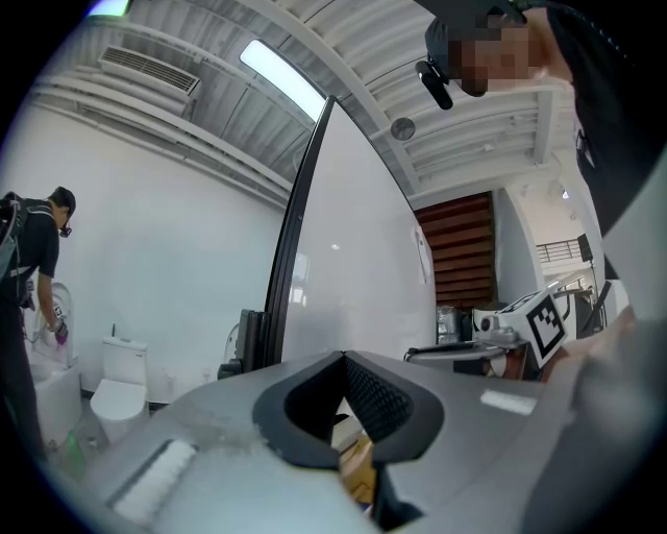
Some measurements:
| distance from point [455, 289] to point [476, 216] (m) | 1.31 |
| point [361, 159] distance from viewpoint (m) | 0.36 |
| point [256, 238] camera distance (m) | 1.74 |
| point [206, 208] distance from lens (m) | 1.31 |
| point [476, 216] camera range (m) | 1.68 |
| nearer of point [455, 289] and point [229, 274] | point [229, 274] |
